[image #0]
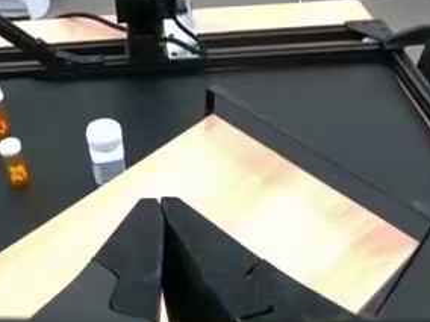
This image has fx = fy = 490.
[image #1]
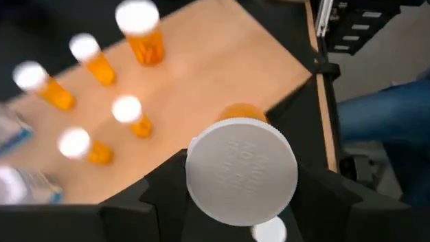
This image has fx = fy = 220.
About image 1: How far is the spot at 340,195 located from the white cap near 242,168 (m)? 0.035
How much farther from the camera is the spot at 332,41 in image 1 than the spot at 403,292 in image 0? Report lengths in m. 0.141
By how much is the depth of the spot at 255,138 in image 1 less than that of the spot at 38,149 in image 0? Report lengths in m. 0.538
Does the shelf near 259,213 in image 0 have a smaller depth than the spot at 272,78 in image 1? No
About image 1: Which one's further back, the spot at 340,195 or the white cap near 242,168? white cap near 242,168
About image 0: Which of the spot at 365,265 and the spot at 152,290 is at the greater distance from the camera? spot at 365,265
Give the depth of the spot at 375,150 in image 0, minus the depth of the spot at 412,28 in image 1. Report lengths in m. -0.609
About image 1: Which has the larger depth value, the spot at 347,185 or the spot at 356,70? spot at 356,70
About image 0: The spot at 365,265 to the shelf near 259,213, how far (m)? 0.078
